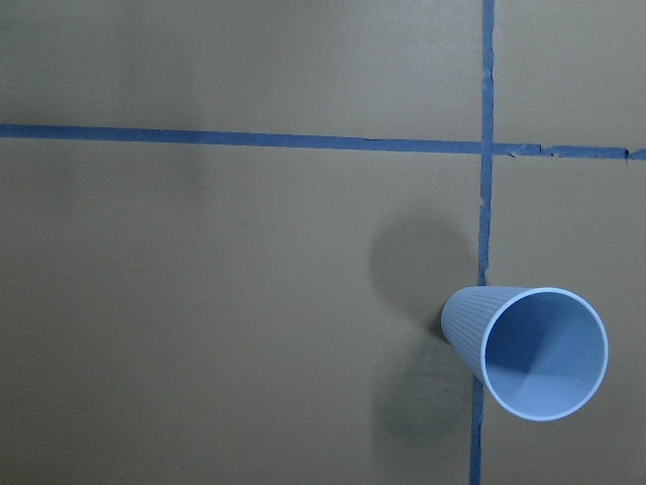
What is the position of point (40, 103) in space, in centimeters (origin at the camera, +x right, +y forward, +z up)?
(-21.3, 35.3, 10.7)

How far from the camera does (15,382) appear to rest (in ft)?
1.17

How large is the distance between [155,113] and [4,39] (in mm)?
122

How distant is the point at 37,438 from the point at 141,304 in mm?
130

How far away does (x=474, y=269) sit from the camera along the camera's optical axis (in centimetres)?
39.2

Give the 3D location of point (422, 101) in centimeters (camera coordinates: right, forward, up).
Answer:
(8.1, 38.3, 11.7)

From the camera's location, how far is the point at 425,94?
15.06 inches

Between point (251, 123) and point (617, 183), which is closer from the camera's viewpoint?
point (251, 123)

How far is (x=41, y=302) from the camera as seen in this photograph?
35.7cm

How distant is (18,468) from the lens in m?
0.36

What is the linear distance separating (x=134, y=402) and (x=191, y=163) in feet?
0.63

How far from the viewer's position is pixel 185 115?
14.32 inches

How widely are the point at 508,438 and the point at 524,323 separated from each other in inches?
4.43

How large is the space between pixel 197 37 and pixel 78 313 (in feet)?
0.76

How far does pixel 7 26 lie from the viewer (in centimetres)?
34.8

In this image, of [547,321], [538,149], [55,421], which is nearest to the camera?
[547,321]

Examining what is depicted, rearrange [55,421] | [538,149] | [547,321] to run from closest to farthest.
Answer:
[547,321]
[55,421]
[538,149]

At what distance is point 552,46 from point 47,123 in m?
0.41

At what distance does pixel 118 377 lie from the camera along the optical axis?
365 mm

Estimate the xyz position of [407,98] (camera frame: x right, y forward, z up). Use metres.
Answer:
(0.068, 0.381, 0.119)

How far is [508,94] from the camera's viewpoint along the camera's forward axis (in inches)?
15.34

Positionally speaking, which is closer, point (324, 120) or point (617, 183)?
point (324, 120)
